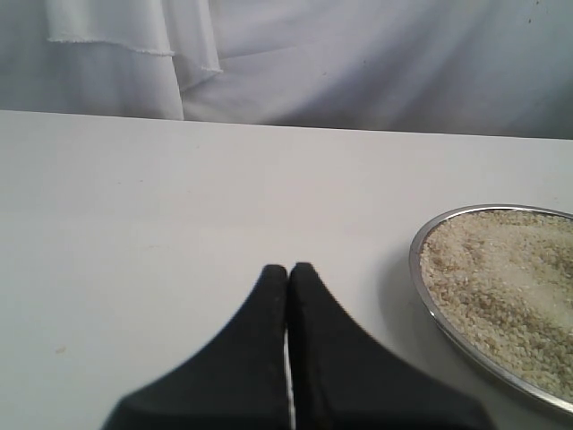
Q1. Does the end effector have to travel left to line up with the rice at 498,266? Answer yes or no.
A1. No

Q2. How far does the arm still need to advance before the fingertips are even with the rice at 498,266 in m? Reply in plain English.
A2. The approach-axis offset between the TCP and the rice at 498,266 is 0.22 m.

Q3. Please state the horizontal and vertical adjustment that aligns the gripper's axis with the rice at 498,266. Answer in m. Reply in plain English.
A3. The alignment correction needed for the rice at 498,266 in gripper coordinates is 0.17 m right and 0.11 m down.

